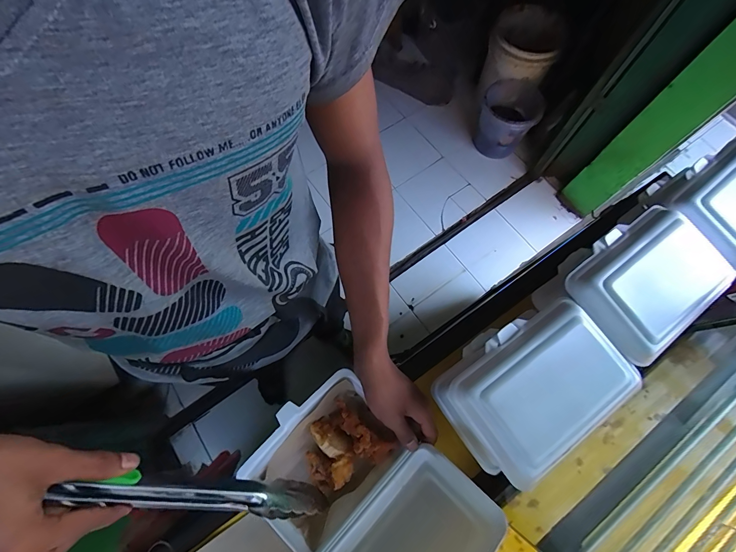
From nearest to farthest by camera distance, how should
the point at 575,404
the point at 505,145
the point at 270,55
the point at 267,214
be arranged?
the point at 270,55 → the point at 267,214 → the point at 575,404 → the point at 505,145

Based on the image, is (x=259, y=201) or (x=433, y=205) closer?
(x=259, y=201)

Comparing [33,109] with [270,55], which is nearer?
[33,109]

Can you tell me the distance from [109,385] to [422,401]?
3.404ft

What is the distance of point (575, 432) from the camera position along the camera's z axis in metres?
0.337

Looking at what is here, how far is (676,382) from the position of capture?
0.534 metres

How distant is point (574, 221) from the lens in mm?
1484

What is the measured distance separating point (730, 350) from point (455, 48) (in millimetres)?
1602

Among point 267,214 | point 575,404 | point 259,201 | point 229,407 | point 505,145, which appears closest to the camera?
point 259,201

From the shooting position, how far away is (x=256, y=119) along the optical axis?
18.4 cm

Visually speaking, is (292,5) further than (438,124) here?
No

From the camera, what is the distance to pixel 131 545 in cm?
48.5

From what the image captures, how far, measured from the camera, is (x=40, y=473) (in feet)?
0.753

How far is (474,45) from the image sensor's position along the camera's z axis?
147.6 centimetres

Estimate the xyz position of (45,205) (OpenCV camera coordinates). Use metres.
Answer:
(-0.148, -0.032, 0.158)

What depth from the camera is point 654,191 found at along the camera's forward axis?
54.1cm

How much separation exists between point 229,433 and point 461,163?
4.692ft

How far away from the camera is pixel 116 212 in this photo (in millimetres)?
177

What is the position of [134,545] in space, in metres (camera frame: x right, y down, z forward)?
(-0.330, 0.382, 0.487)

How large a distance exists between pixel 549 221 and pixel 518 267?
0.263 metres

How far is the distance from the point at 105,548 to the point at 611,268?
878 millimetres

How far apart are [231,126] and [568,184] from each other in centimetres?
163.4

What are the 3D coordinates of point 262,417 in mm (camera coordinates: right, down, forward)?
(-372, 498, 1213)
